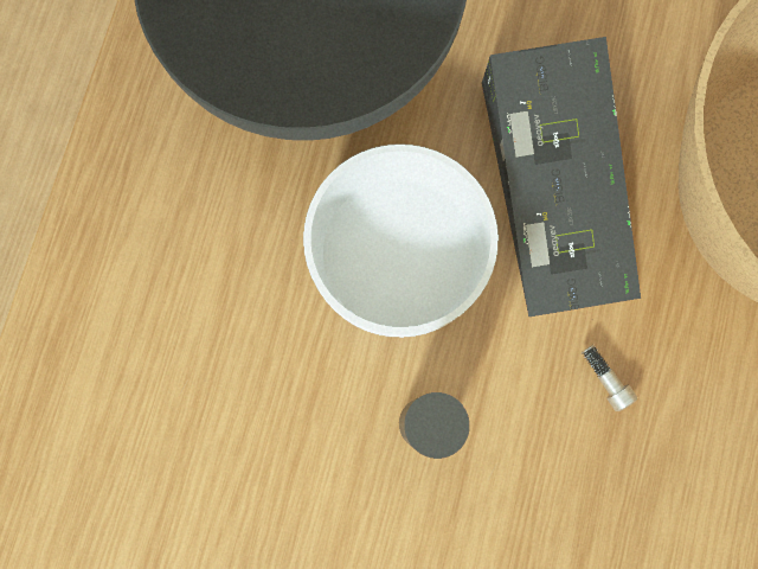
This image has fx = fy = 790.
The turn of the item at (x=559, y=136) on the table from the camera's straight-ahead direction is 10°.
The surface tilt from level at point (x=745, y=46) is 73°.
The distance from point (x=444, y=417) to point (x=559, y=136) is 0.16m.
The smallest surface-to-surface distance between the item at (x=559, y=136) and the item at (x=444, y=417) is 0.06m.
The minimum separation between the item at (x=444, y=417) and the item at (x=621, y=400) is 0.07m.
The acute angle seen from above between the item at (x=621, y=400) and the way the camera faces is 34°.
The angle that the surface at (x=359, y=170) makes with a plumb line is 3°.
